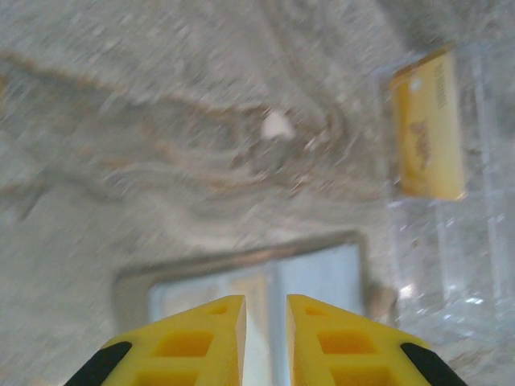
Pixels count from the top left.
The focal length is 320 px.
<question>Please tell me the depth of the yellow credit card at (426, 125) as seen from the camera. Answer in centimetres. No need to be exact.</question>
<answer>20 centimetres</answer>
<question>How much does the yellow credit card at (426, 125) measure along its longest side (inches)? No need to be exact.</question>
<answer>4 inches</answer>
